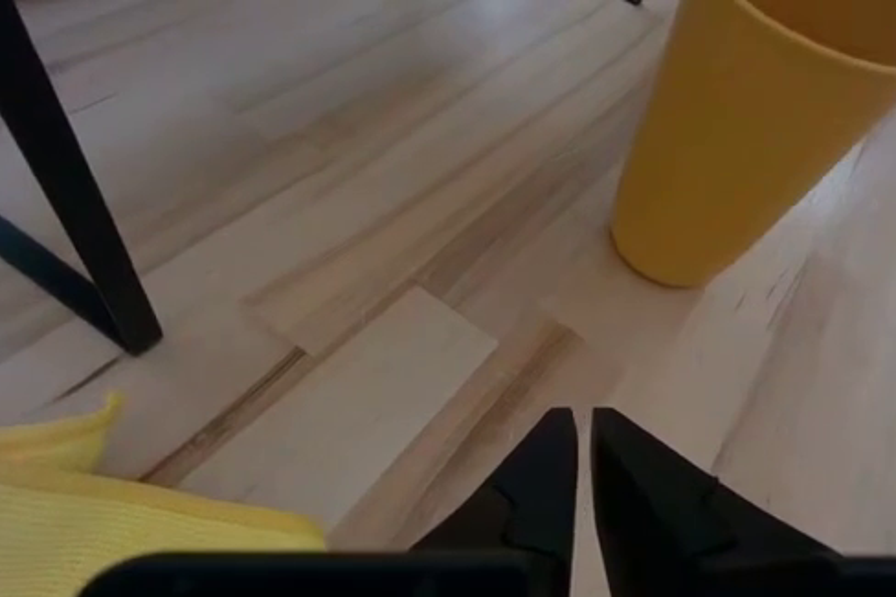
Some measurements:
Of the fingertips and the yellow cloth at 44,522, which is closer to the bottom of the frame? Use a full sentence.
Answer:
The yellow cloth at 44,522 is closer to the bottom edge than the fingertips.
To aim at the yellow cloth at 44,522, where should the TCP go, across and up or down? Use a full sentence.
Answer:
To face the yellow cloth at 44,522 head-on, the hand should translate 5.0 inches left and 1.4 inches down.
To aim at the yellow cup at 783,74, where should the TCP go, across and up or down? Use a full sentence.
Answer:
To face the yellow cup at 783,74 head-on, the hand should translate 2.6 inches right and 2.7 inches up.
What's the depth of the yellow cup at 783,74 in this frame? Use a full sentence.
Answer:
The range from the camera to the yellow cup at 783,74 is 7.2 inches.
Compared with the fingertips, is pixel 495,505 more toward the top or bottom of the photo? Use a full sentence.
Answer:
Pixel 495,505 is nearer the bottom of the photo than the fingertips.
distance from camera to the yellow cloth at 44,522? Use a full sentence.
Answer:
From the viewpoint of this photo, the yellow cloth at 44,522 is 5.6 inches away.
